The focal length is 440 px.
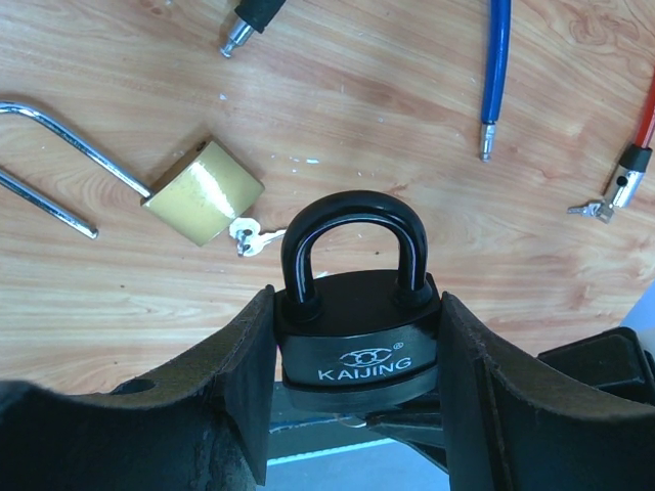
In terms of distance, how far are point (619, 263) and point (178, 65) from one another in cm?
55.1

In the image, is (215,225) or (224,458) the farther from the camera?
(215,225)

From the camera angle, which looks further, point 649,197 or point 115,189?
point 649,197

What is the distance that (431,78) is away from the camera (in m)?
0.293

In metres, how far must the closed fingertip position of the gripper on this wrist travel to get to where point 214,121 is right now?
0.161

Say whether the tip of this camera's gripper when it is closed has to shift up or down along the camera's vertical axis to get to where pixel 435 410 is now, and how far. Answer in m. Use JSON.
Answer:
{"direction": "down", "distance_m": 0.056}

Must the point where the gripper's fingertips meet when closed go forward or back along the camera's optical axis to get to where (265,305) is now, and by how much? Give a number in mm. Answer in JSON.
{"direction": "back", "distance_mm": 22}

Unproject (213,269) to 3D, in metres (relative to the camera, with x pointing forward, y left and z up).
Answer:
(0.315, 0.079, -0.017)

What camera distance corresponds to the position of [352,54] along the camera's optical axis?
266mm

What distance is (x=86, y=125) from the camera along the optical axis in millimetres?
238

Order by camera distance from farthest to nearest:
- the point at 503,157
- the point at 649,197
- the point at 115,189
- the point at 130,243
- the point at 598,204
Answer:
the point at 649,197 > the point at 598,204 > the point at 503,157 > the point at 130,243 > the point at 115,189

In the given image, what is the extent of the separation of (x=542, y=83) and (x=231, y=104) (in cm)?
23.7

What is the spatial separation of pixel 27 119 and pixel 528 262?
432 millimetres

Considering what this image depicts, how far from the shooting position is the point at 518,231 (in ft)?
1.375

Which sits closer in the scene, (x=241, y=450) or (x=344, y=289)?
(x=241, y=450)

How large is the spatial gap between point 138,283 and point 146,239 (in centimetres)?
3.5

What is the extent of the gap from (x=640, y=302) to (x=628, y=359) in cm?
57.5

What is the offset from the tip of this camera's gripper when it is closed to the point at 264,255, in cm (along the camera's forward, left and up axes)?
(17.6, 5.6, 1.2)

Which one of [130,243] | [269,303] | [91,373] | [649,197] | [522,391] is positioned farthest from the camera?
[649,197]

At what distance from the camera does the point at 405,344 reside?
130mm

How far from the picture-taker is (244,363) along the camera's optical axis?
93 millimetres

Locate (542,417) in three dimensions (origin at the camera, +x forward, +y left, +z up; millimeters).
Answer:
(60, -30, -24)

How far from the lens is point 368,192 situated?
11.9cm

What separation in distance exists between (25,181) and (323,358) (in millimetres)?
204

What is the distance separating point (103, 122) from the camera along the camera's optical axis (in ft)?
0.787

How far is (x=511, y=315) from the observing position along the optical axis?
1.643ft

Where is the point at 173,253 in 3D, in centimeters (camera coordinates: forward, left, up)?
(29.7, 10.0, -0.5)
